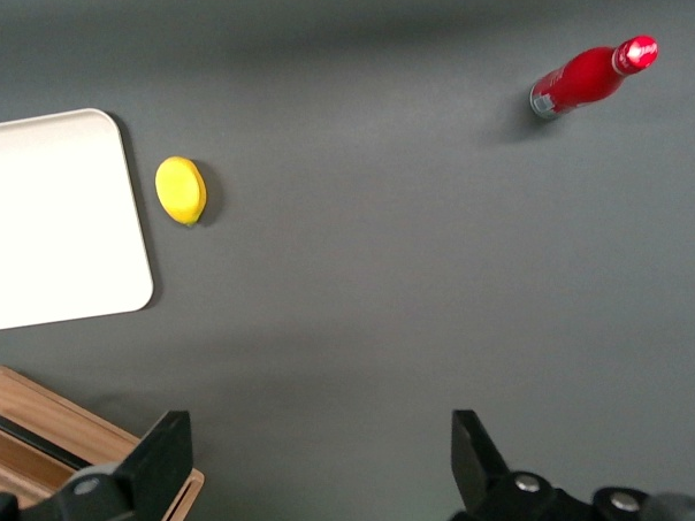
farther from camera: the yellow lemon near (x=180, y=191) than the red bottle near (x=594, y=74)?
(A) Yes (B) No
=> A
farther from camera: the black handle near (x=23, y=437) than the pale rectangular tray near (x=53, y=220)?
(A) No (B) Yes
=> A
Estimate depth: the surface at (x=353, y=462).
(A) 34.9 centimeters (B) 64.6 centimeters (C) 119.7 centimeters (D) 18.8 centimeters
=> B
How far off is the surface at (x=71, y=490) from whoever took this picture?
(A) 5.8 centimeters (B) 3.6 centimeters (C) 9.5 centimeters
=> C
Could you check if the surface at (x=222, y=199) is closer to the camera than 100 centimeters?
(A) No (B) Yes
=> B
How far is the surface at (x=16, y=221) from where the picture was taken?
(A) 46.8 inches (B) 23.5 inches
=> B
